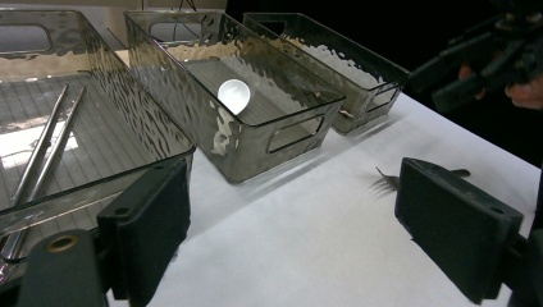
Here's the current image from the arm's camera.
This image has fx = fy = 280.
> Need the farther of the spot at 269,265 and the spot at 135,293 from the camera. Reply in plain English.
The spot at 269,265 is deeper.
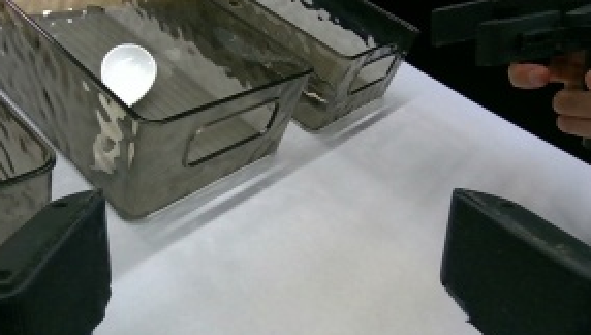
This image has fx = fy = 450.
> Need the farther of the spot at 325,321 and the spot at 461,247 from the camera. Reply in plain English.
The spot at 325,321 is deeper.
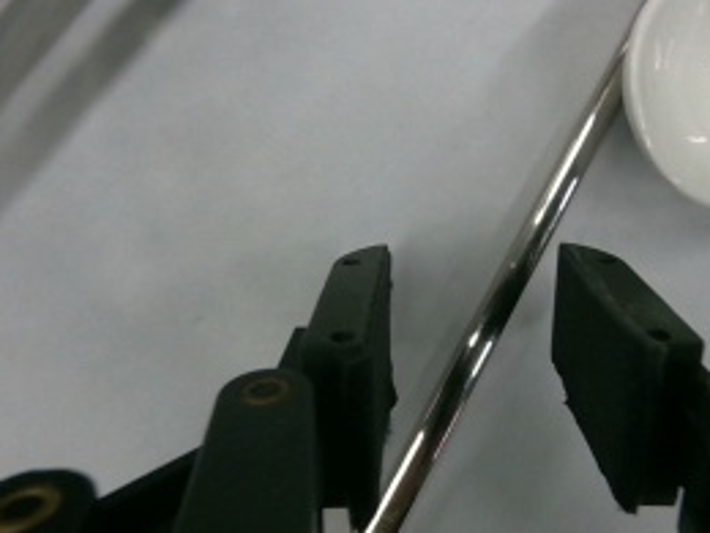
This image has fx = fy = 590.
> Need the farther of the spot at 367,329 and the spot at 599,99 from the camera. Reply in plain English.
The spot at 599,99 is deeper.
